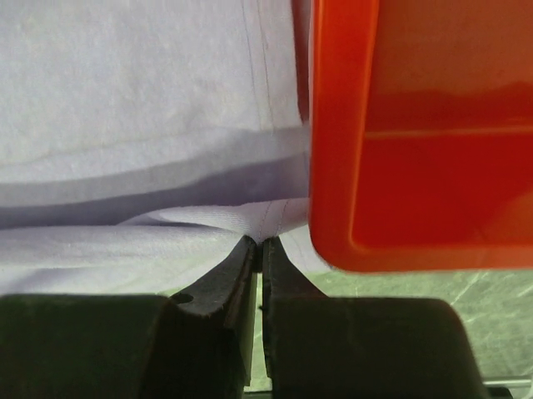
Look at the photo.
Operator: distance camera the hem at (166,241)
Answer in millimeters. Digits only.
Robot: 199
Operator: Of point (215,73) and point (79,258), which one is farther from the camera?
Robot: point (79,258)
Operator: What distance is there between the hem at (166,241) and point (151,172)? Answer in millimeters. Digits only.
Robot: 44
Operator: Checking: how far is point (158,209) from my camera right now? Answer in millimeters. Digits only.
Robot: 200
